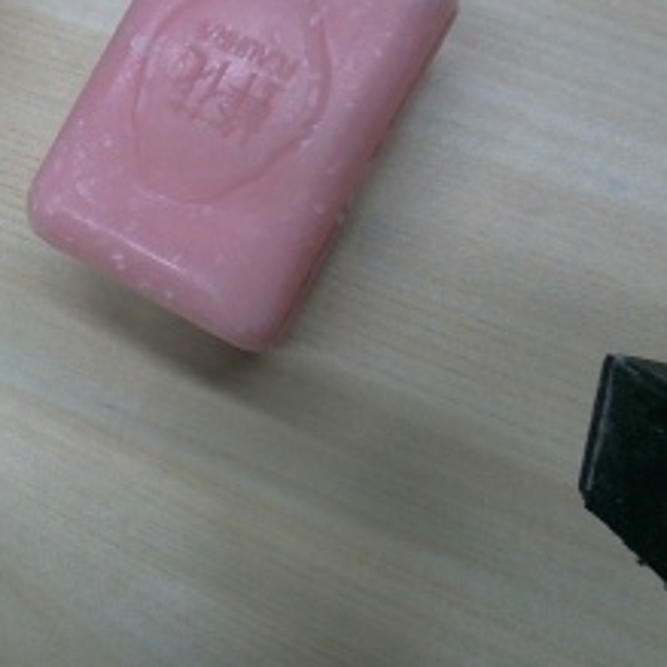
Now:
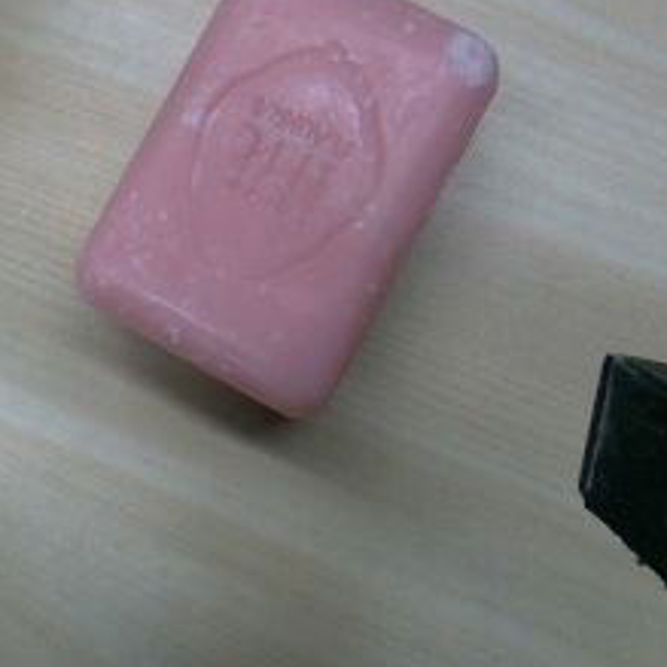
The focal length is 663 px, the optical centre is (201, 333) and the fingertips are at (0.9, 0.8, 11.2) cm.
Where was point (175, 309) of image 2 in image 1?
[118, 234]
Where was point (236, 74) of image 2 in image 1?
[181, 0]
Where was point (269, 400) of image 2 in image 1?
[216, 328]
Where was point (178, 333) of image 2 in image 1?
[122, 259]
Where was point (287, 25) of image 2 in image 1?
out of view
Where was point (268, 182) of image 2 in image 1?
[212, 104]
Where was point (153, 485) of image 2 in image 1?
[115, 431]
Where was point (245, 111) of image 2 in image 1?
[189, 35]
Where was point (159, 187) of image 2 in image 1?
[106, 113]
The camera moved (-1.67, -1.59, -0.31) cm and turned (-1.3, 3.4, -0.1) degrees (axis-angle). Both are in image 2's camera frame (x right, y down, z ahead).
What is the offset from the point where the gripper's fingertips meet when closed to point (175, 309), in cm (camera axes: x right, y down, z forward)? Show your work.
In image 1: (118, 234)
Lens distortion: small
Without the rotation = (118, 234) rotated by (1.3, -3.4, 0.1) degrees = (77, 217)
Parallax in x = 77 - 175 = -98 px
Pixels from centre = 77 - 201 = -124 px
Depth = (focal length * move right - pixels from centre * move ahead) / parallax = (663 * (-1.67) - (-124) * (-0.31)) / (-98) = (-1107.21 - 38.44) / (-98) = -1145.65 / (-98) = 11.7 cm
Right of the camera = (x - centre x) * depth / focal length = (175 - 201) * 11.7 / 663 = -0.5 cm
Down from the camera = (y - centre y) * depth / focal length = (309 - 333) * 11.7 / 663 = -0.4 cm
From the fingertips = (right, down, depth) - fingertips = (-0.5, -0.4, 11.7) - (0.9, 0.8, 11.2) = (-1.4, -1.2, 0.5) cm
Between the fingers? maybe
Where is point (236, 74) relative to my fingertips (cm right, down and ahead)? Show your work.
In image 1: (181, 0)
Lens distortion: small
Without the rotation = (181, 0) rotated by (1.3, -3.4, 0.1) degrees = (142, -20)
Parallax in x = 142 - 236 = -94 px
Pixels from centre = 142 - 201 = -59 px
Depth = (focal length * move right - pixels from centre * move ahead) / parallax = (663 * (-1.67) - (-59) * (-0.31)) / (-94) = (-1107.21 - 18.29) / (-94) = -1125.5 / (-94) = 12.0 cm
Right of the camera = (x - centre x) * depth / focal length = (236 - 201) * 12.0 / 663 = 0.6 cm
Down from the camera = (y - centre y) * depth / focal length = (74 - 333) * 12.0 / 663 = -4.7 cm
From the fingertips = (right, down, depth) - fingertips = (0.6, -4.7, 12.0) - (0.9, 0.8, 11.2) = (-0.3, -5.5, 0.8) cm
Between the fingers? no
